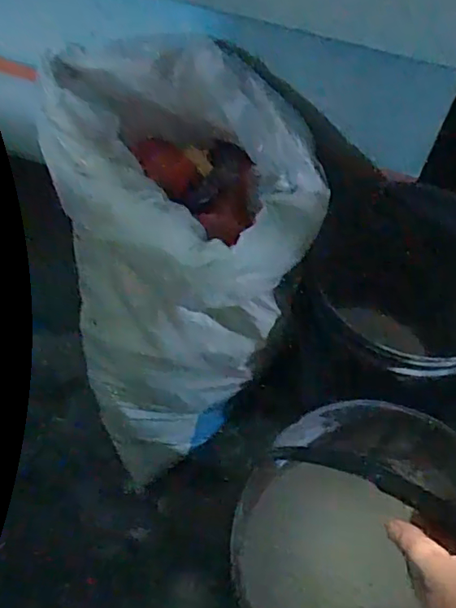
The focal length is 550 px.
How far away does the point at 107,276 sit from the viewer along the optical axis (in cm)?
81.2

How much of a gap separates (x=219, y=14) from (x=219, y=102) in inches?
5.37

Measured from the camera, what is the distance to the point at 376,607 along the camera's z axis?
68.2 centimetres

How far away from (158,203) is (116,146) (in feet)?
0.380

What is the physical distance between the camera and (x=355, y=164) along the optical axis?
862mm

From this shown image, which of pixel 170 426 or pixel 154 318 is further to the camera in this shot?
pixel 170 426

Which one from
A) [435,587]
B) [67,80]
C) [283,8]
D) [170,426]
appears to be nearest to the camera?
[435,587]

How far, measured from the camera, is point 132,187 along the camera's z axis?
0.658 meters

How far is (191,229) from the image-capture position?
628mm

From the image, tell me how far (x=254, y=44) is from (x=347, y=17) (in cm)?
12.5

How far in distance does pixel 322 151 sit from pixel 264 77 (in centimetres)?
14.9

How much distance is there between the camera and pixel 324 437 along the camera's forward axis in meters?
0.683

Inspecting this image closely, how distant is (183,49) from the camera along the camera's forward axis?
0.713m

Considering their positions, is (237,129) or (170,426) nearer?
(237,129)

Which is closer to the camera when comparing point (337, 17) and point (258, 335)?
point (337, 17)

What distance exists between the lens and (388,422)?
0.678 meters

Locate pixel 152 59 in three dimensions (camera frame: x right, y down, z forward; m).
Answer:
(-0.102, -0.327, 0.724)

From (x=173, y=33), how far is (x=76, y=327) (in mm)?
458

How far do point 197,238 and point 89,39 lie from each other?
0.314 metres

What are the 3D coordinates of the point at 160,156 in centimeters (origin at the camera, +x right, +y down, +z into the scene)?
(-10.1, -22.0, 81.2)

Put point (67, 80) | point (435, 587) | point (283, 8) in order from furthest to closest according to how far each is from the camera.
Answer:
point (67, 80) → point (283, 8) → point (435, 587)

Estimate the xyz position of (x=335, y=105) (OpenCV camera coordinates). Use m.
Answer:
(0.155, -0.287, 0.781)

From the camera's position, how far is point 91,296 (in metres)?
0.840
